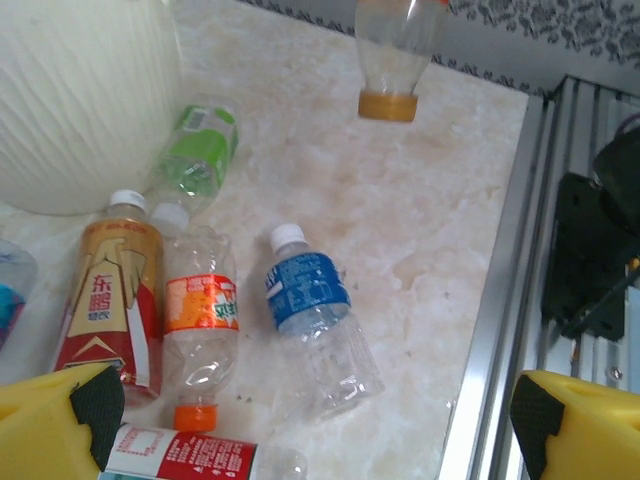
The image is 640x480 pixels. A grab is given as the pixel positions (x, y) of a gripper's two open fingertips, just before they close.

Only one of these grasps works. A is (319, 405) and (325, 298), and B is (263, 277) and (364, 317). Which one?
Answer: B

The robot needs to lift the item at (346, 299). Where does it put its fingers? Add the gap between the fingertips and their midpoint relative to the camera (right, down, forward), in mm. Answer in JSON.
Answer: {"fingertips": [[262, 344], [366, 312]], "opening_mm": 87, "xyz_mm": [2, 67, 312]}

